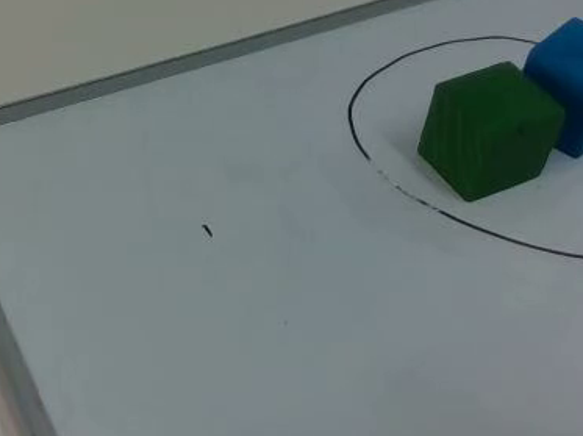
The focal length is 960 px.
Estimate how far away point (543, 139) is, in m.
0.519
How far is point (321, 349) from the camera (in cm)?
47.0
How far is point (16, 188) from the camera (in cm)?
55.1
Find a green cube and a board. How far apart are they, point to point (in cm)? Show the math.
Green cube: at (493, 125), depth ≈ 50.1 cm
Board: at (271, 349), depth ≈ 47.0 cm
Difference across the image ≈ 16.5 cm
Depth difference = 50.1 - 47.0 = 3.1 cm
Distance = √(difference across the image² + depth difference²) = √(16.5² + 3.1²) = 16.8 cm
